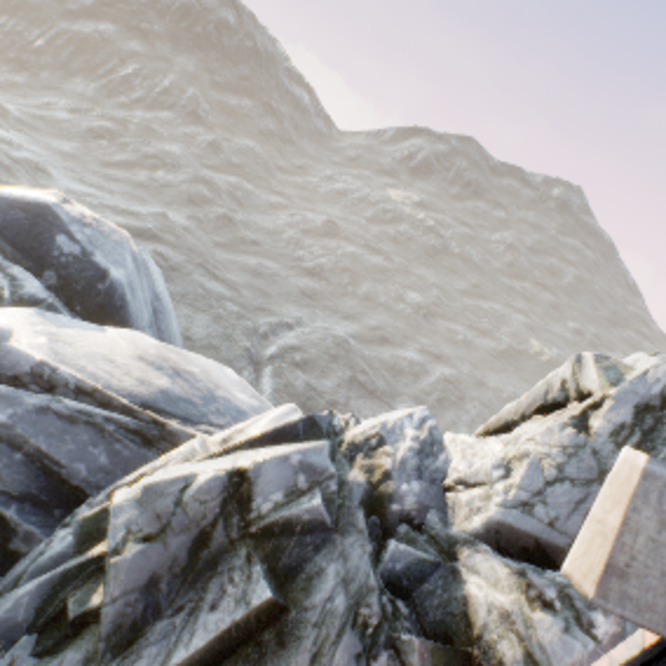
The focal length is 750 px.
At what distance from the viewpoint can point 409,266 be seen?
245 feet

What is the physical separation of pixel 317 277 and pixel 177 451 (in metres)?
49.9

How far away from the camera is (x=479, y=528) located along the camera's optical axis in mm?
9202

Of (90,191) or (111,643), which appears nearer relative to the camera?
(111,643)

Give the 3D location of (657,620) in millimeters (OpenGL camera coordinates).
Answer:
(769, -672, -1814)

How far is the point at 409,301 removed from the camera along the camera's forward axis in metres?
65.5

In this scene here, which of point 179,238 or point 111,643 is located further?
point 179,238

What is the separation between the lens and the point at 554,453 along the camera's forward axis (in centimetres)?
941

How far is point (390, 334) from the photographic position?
57.4 metres

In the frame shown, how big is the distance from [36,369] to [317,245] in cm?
5507

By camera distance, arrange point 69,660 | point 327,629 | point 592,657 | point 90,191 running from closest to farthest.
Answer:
point 592,657, point 327,629, point 69,660, point 90,191

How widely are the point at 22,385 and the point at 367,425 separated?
6.34m

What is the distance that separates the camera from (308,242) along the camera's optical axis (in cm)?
6705

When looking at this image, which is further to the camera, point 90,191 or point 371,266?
point 371,266

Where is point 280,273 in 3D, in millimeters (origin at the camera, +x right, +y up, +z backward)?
(-4075, 4848, -58664)

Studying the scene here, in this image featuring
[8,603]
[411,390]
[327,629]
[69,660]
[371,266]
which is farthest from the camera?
[371,266]

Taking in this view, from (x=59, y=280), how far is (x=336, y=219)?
56.9 meters

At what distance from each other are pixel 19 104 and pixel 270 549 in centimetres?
6757

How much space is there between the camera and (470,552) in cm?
918

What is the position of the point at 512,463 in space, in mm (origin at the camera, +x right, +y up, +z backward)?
(2287, -1621, -9634)

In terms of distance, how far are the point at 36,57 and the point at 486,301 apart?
5351 centimetres

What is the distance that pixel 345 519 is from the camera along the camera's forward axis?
9.81 metres

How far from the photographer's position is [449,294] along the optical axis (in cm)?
7416
